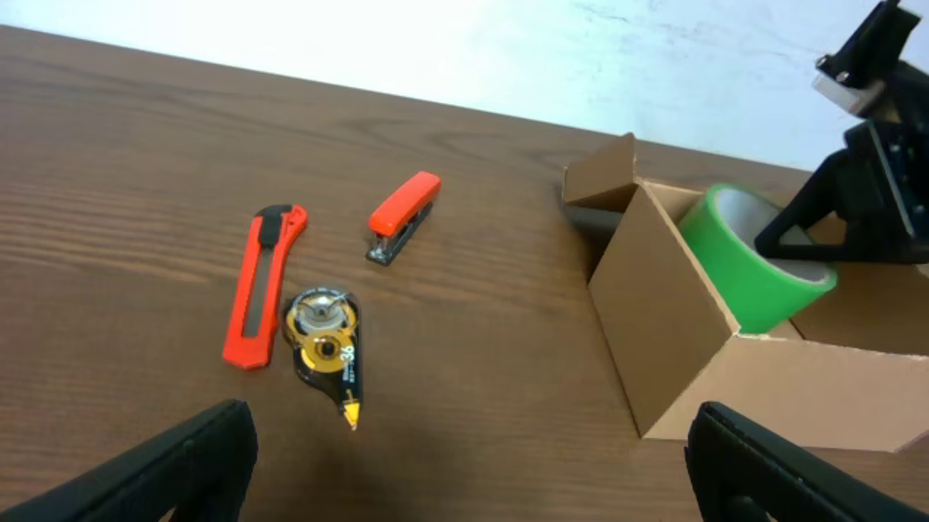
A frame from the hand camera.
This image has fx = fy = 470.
The gripper should line up with the red cutter at [279, 224]; which way should it move sideways?
1. right
2. left
2. left
is the box at [823, 379] left or right of the red cutter at [279, 224] in this picture?
1. right
2. left
1. right
Toward the box at [823, 379] in the image: is the red cutter at [279, 224] moved up or down?
1. down
2. up
1. down
